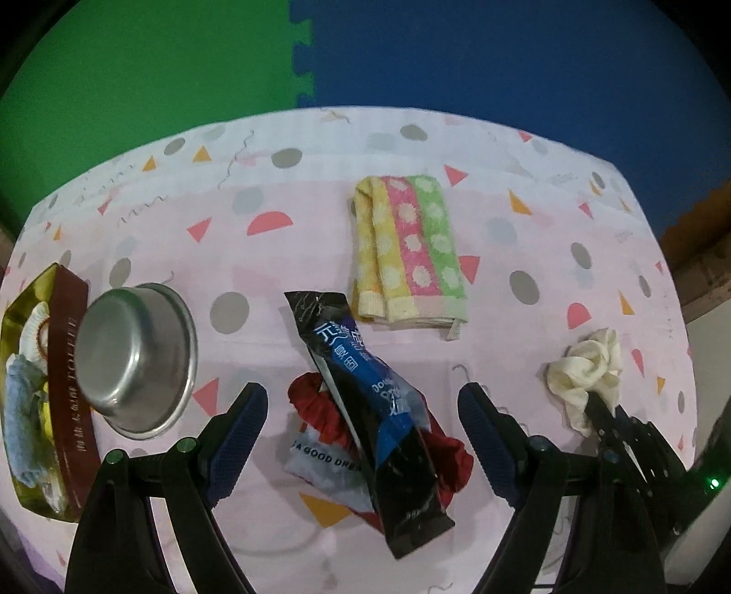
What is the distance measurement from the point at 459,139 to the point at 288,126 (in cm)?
19.4

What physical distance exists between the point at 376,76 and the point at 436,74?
0.234 ft

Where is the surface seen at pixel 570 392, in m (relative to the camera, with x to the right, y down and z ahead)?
(0.155, 0.062, 0.163)

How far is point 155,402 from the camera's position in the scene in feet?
0.47

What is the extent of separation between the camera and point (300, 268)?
202 millimetres

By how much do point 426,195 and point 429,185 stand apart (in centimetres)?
1.2

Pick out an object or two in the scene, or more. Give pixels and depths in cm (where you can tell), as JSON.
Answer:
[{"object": "black-and-blue packet", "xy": [366, 389], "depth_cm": 13.4}, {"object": "upturned steel bowl", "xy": [137, 357], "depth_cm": 13.4}, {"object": "red cloth", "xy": [439, 453], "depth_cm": 13.2}, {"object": "grey printed bag", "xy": [329, 466], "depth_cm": 13.9}, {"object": "blue cloth", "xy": [23, 411]}]

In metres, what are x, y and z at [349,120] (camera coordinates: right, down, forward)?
(-0.017, -0.212, 0.264)

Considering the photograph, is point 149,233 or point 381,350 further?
point 149,233

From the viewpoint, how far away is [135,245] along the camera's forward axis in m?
0.20

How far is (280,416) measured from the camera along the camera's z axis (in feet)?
0.54

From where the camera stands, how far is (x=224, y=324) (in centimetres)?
18.3

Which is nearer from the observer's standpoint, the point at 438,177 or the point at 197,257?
the point at 197,257

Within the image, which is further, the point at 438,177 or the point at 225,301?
the point at 438,177

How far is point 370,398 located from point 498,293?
5.41 inches

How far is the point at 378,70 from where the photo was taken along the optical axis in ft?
0.78

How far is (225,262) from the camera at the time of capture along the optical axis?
20.0cm

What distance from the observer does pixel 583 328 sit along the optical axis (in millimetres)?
199
